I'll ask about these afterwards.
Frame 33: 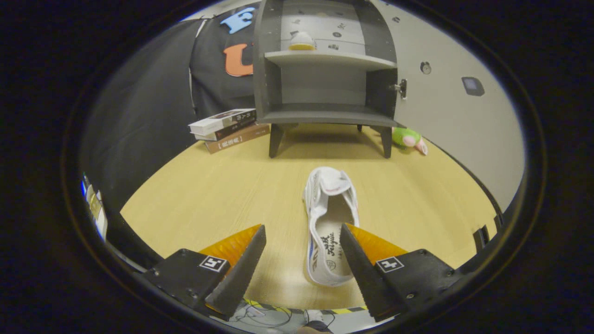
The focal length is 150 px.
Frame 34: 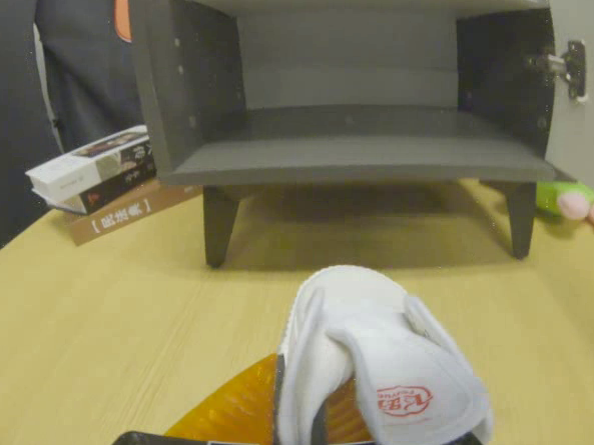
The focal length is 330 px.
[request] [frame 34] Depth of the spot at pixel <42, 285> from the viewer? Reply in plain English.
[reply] The camera sees the spot at pixel <42, 285> at a depth of 20 cm.
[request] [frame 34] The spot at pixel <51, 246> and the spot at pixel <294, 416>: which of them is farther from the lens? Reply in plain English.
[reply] Between the spot at pixel <294, 416> and the spot at pixel <51, 246>, the one that lies farther from the camera is the spot at pixel <51, 246>.
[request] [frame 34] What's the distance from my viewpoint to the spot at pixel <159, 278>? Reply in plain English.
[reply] The spot at pixel <159, 278> lies at roughly 21 cm from the camera.
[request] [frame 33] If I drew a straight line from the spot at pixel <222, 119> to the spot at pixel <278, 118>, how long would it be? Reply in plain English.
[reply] The distance of the spot at pixel <222, 119> from the spot at pixel <278, 118> is about 12 cm.
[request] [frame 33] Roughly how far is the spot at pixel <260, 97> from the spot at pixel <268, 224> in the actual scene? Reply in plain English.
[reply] Between the spot at pixel <260, 97> and the spot at pixel <268, 224>, the distance is 15 cm.
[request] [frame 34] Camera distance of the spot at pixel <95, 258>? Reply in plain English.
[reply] Seen from the camera, the spot at pixel <95, 258> lies at a depth of 23 cm.
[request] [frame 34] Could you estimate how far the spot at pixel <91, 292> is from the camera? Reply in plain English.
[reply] The estimated depth of the spot at pixel <91, 292> from the camera is 20 cm.
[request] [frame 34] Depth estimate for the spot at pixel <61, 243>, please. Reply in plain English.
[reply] The estimated depth of the spot at pixel <61, 243> from the camera is 25 cm.
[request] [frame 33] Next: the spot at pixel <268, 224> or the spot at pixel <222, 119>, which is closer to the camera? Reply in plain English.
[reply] In the comparison between the spot at pixel <268, 224> and the spot at pixel <222, 119>, the closer to the camera is the spot at pixel <268, 224>.
